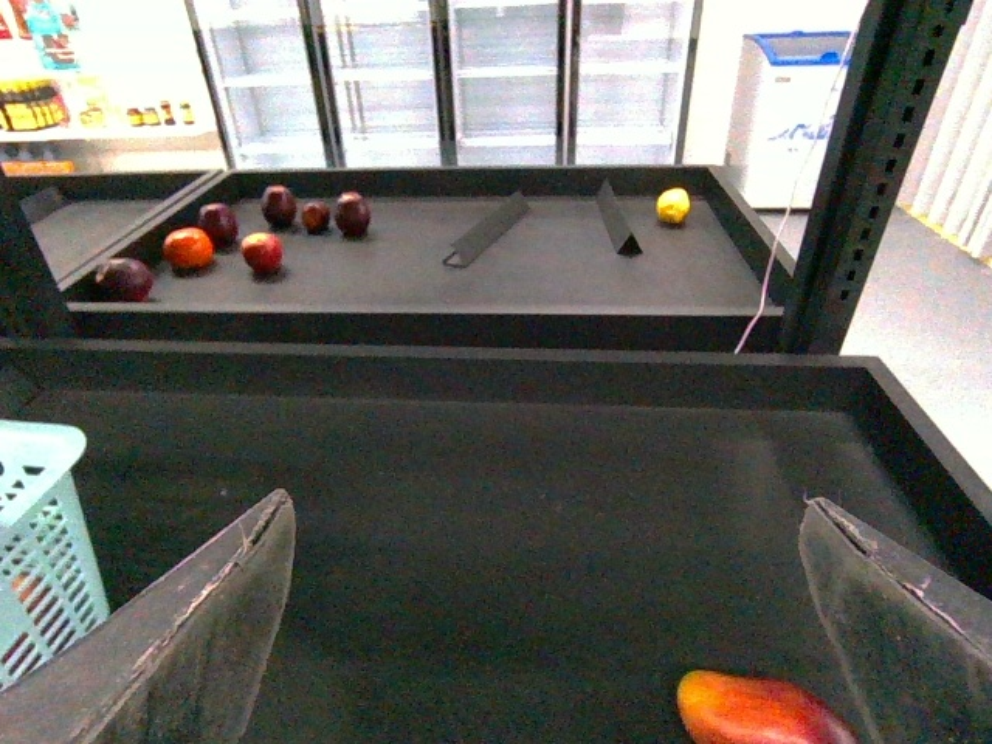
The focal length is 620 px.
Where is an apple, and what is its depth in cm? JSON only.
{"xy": [259, 248], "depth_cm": 112.6}
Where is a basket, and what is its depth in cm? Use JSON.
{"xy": [53, 600], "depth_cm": 44.8}
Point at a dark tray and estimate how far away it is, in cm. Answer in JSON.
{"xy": [543, 533], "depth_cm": 62.3}
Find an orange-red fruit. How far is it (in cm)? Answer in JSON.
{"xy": [724, 709], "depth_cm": 43.6}
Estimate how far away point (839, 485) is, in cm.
67.7
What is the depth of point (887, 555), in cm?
8.2
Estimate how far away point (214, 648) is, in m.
0.075
